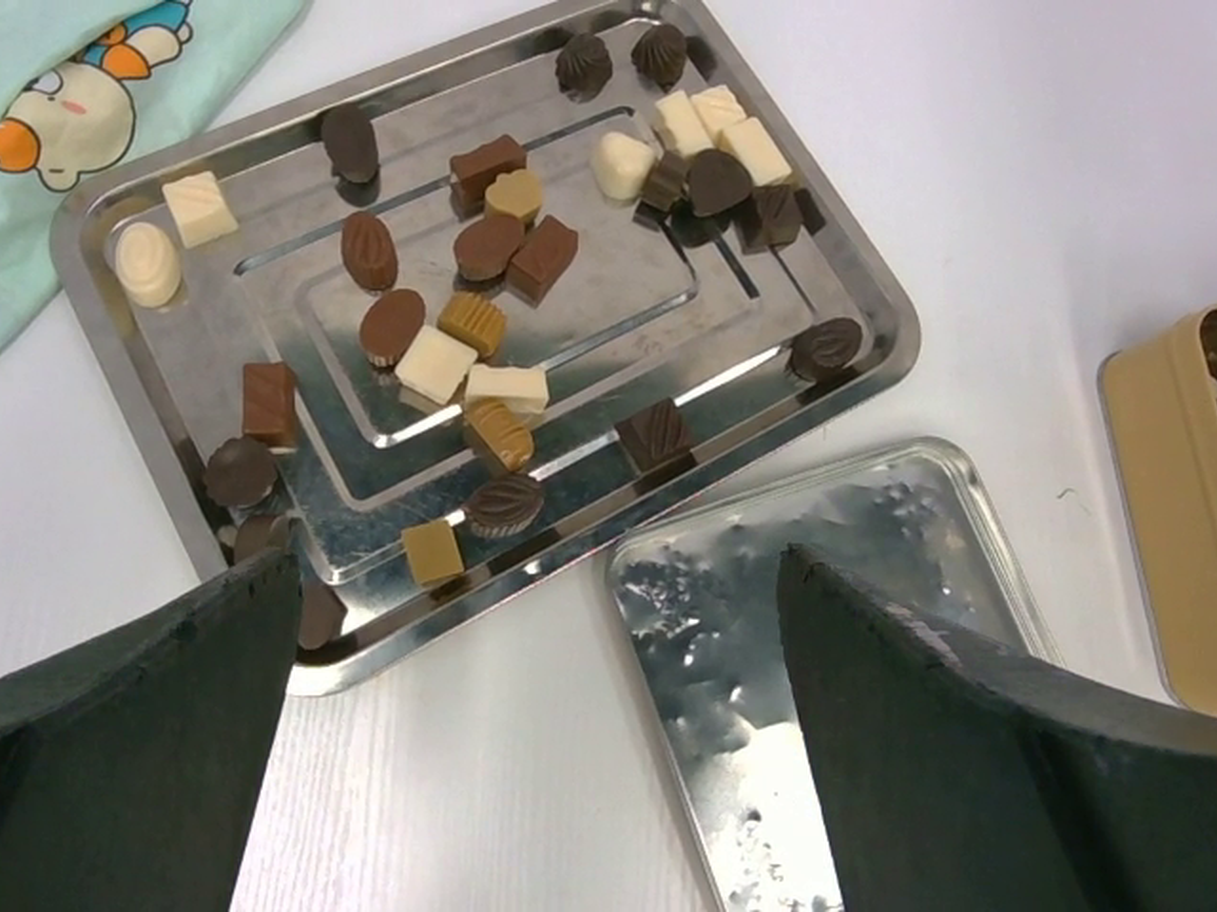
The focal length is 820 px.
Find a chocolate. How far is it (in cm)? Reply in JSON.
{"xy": [542, 261], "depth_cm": 37.7}
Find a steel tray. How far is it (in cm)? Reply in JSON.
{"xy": [672, 312], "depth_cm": 39.4}
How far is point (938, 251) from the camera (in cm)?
42.2
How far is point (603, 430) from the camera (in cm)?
37.4
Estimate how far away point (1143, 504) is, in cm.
38.5
